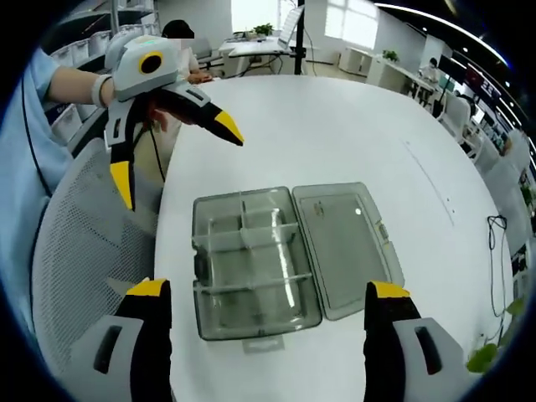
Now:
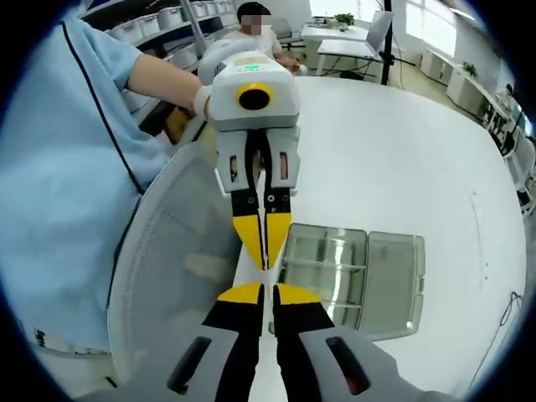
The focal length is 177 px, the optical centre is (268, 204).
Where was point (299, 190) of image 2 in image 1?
[208, 173]
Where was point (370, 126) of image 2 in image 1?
[280, 106]
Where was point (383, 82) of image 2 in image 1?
[297, 73]
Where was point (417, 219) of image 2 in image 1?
[349, 172]
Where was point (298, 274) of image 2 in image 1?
[223, 261]
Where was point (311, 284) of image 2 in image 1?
[242, 267]
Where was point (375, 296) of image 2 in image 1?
[329, 260]
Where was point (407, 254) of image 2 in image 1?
[349, 204]
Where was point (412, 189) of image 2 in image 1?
[335, 148]
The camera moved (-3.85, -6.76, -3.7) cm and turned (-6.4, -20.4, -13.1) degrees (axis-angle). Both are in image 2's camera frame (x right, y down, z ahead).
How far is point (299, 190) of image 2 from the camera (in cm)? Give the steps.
Same point in image 1: (208, 173)
Lens distortion: small
Corrected for the turn = (208, 173) rotated by (6.4, 20.4, 13.1) degrees = (283, 148)
Shift in y = 148 - 190 = -42 px
Pixels from centre = 148 - 204 = -56 px
Depth = (focal length * move down - pixels from centre * move ahead) / shift = (177 * (-6.76) - (-56) * (-3.7)) / (-42) = (-1196.52 - 207.2) / (-42) = -1403.72 / (-42) = 33.4 cm
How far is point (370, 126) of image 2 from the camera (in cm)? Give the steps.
Same point in image 1: (280, 106)
Lens distortion: too large to triangulate
Depth by eye ≈ 37.5 cm
